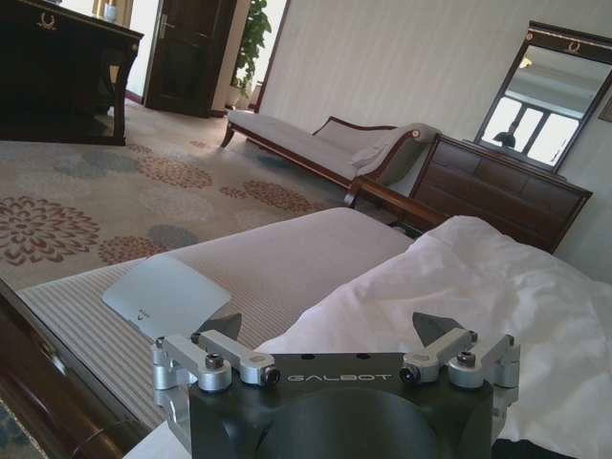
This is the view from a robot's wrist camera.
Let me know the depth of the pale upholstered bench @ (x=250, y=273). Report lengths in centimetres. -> It's roughly 93.9cm from the lens.
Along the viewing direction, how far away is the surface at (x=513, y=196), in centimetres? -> Somewhere near 280.4cm.
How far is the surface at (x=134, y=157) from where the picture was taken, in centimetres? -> About 263.7cm from the camera.
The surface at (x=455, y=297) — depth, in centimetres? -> It's roughly 77.2cm from the lens.
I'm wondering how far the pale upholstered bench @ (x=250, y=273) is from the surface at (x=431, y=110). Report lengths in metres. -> Around 3.054m, point to point.
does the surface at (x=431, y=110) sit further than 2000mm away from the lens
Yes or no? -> Yes
